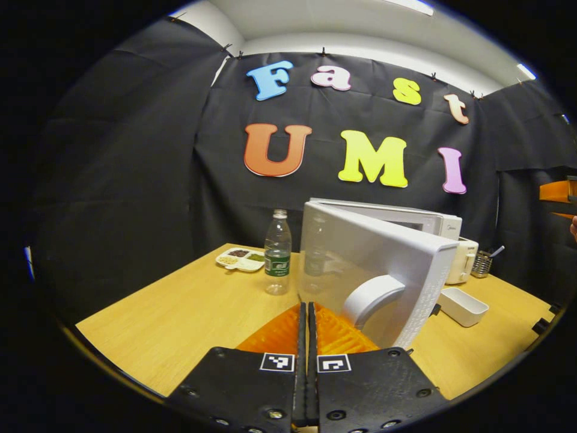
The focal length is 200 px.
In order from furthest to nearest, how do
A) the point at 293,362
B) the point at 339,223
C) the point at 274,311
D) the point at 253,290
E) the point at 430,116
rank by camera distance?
1. the point at 430,116
2. the point at 253,290
3. the point at 274,311
4. the point at 339,223
5. the point at 293,362

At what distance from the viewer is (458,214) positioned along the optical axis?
2.249 feet

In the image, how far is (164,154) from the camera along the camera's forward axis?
24.69 inches

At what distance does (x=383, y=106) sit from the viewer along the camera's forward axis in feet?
2.43

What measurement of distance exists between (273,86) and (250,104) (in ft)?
0.57

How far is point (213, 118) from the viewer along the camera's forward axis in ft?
2.49

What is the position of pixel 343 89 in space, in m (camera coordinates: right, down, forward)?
(0.253, -0.746, 0.753)

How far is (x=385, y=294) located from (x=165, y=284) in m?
0.47

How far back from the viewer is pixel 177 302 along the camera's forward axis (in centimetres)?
30.9

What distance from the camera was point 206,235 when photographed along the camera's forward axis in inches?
32.15

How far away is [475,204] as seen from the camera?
2.148 ft

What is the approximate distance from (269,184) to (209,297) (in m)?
0.57

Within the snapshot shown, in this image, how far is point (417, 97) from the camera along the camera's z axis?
2.284 ft

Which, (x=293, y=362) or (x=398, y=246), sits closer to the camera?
(x=293, y=362)

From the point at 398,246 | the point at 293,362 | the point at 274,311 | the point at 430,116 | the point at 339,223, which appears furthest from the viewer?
the point at 430,116

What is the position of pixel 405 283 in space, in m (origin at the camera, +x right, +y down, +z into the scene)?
(0.080, 0.054, 0.109)

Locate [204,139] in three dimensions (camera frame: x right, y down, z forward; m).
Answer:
(-0.400, -0.398, 0.761)

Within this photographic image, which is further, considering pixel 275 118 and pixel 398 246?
pixel 275 118

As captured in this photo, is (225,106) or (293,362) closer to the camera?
(293,362)

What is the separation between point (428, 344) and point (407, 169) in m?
0.82

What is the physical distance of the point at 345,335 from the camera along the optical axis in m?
0.09

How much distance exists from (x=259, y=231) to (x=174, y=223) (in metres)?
0.38

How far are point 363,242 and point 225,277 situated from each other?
41.0 centimetres
